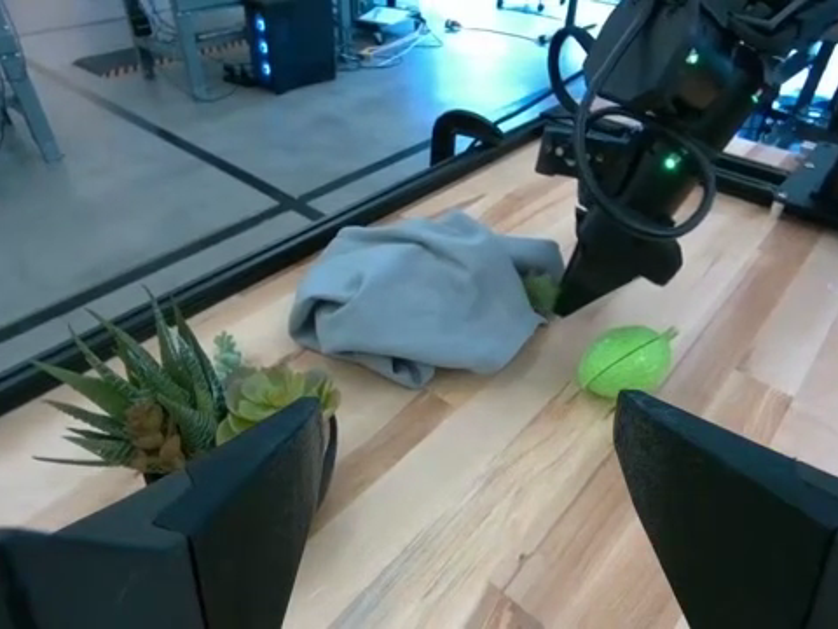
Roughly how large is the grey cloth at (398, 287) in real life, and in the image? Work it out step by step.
True span: about 18.3 cm
Edges: (317, 261), (533, 331)
Span in pixels = sqrt((533 - 317)^2 + (331 - 261)^2) = 227 px
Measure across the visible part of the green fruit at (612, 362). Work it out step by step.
True span: about 6.1 cm
Edges: (580, 362), (671, 362)
Span in pixels = 671 - 580 = 91 px
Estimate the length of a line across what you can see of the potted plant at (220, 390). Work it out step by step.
True span: about 13.3 cm
Edges: (70, 386), (337, 394)
Span in pixels = sqrt((337 - 70)^2 + (394 - 386)^2) = 267 px
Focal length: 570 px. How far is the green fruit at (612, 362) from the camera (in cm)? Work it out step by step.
Depth = focal length * true span / span in pixels = 570 * 6.1 / 91 = 38.2 cm
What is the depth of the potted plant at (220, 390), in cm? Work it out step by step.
Depth = focal length * true span / span in pixels = 570 * 13.3 / 267 = 28.4 cm
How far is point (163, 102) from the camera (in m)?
3.32
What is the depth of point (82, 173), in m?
2.59
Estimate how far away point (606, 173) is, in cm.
38.4
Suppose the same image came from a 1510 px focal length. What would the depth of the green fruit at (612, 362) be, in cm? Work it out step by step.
Depth = focal length * true span / span in pixels = 1510 * 6.1 / 91 = 101.2 cm
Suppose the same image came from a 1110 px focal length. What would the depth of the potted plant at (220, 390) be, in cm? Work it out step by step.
Depth = focal length * true span / span in pixels = 1110 * 13.3 / 267 = 55.3 cm
